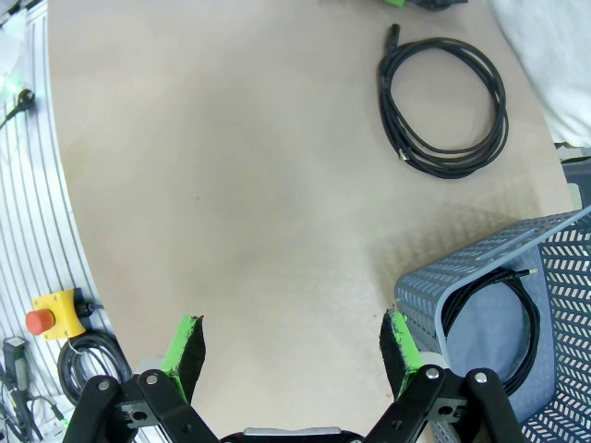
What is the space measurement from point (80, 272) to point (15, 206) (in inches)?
7.98

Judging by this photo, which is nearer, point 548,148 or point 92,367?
point 548,148

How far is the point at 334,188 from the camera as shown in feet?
1.100

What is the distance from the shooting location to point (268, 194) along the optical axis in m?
0.333

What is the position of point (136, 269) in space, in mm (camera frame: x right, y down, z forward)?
(-171, 43, 330)

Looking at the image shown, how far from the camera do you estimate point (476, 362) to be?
0.334 metres

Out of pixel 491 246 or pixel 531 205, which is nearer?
pixel 491 246

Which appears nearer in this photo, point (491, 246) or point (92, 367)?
point (491, 246)

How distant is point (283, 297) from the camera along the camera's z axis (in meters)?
0.333

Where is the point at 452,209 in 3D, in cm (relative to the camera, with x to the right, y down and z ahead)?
(17.1, -2.0, 33.8)

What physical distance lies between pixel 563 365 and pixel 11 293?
0.917 metres

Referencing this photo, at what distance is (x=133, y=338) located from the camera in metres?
0.329

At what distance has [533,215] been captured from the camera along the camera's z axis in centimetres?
34.1

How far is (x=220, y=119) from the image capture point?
13.09 inches

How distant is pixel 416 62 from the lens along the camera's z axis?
338 mm

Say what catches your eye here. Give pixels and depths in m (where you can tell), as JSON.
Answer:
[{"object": "blue basket", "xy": [517, 249], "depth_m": 0.220}, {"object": "thin cable", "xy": [532, 324]}]

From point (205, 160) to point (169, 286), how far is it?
0.137 metres

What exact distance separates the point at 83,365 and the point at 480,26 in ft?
2.622
